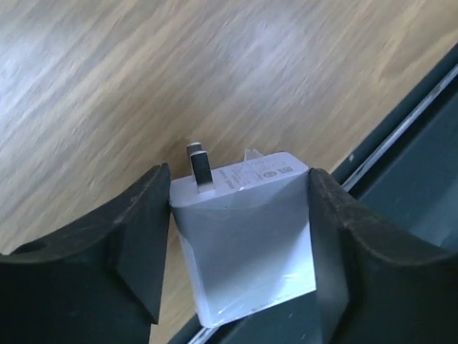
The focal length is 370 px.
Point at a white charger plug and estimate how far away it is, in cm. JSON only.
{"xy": [241, 214], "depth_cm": 13.3}
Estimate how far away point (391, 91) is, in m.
0.181
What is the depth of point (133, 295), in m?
0.094
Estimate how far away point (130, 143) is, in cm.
14.9
